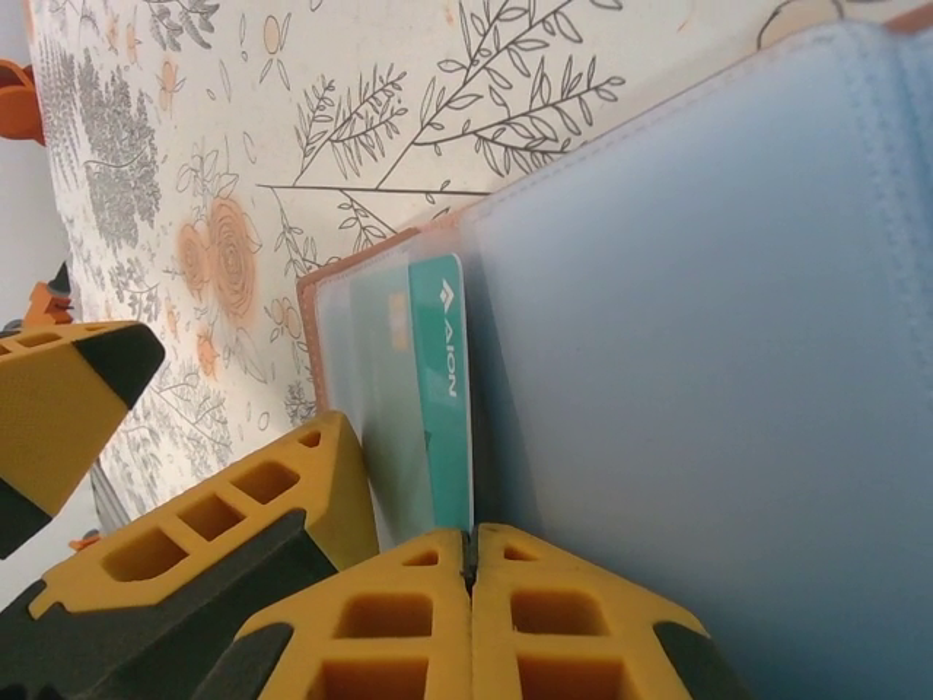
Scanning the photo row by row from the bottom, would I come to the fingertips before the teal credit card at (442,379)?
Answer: Yes.
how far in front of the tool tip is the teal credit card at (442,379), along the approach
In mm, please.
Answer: 19 mm.
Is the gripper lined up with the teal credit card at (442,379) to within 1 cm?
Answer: No.
